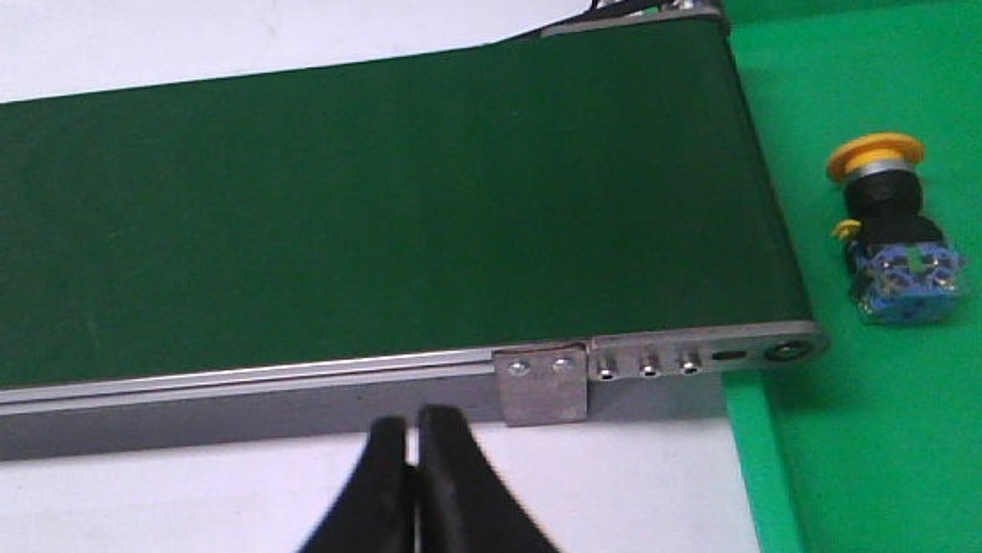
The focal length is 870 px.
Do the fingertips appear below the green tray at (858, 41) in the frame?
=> Yes.
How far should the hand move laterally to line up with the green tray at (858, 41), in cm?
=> 22.4 cm right, more or less.
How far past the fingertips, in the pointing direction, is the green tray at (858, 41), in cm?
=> 36.2 cm in the pointing direction.
